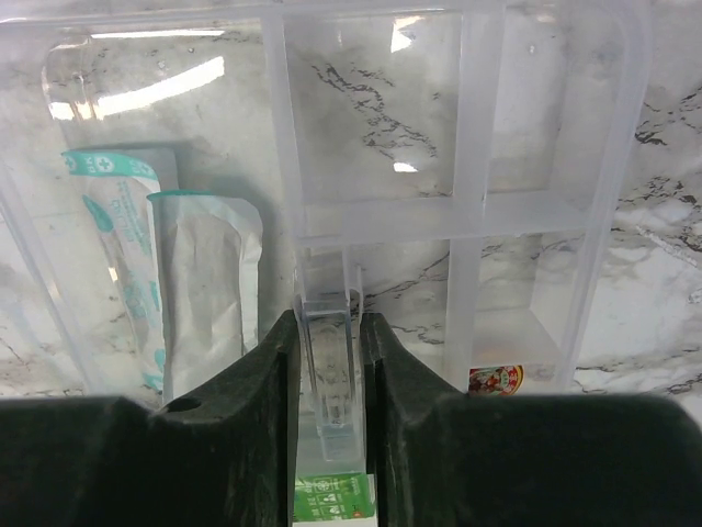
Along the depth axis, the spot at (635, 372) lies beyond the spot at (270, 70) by 5.8 cm.
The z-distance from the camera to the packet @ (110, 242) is 13.5 cm.
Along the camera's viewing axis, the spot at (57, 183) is 12.8 cm out.
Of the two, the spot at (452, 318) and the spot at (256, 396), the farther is the spot at (452, 318).
